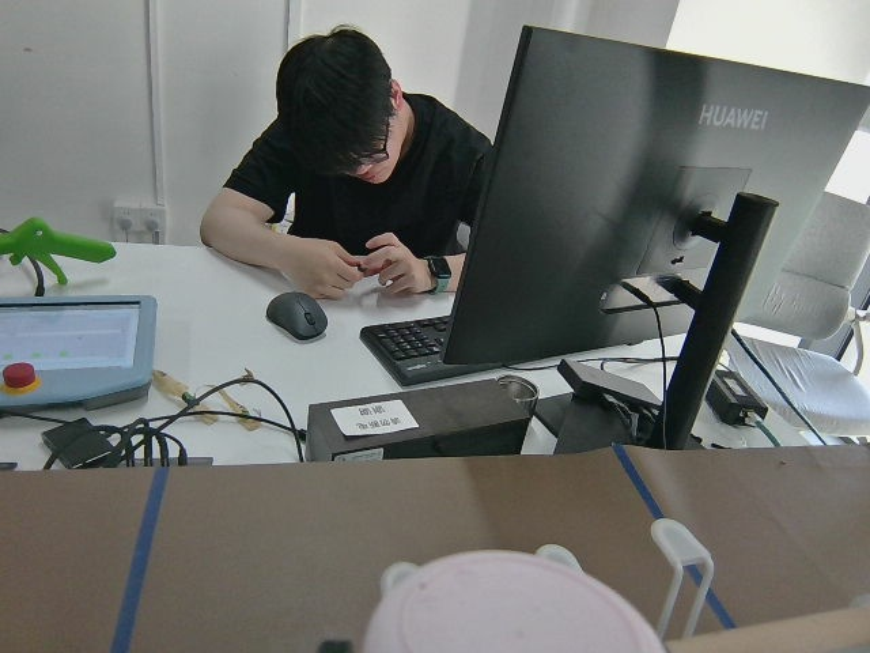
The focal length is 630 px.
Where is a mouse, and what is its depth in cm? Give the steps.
Pixel: (294, 312)
Edge pixels: (287, 331), (309, 296)
Span in pixels = √((309 − 287)² + (331 − 296)²) = 41 px
Actual span ≈ 6.2 cm
Distance from the camera = focal length × actual span ÷ span in pixels = 630 × 6.2 ÷ 41 = 95.3 cm
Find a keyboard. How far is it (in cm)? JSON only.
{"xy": [405, 347], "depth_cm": 88.3}
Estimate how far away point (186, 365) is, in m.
0.79
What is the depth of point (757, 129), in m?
0.65
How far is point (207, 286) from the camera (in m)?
0.98
